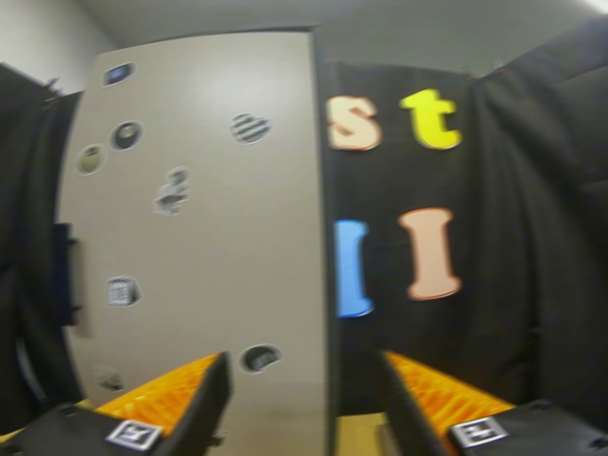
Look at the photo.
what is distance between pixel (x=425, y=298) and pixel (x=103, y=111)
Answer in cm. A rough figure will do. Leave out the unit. 93
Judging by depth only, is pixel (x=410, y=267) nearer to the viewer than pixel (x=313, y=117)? no
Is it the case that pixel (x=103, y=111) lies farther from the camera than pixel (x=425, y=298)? no
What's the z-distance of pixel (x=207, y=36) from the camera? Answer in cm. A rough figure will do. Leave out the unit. 37
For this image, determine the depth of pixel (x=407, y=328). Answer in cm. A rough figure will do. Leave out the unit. 81
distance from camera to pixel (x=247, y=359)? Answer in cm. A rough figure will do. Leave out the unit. 33
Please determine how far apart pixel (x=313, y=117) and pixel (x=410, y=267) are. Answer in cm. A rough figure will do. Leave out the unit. 64
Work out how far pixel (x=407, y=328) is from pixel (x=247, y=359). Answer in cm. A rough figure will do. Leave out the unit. 63
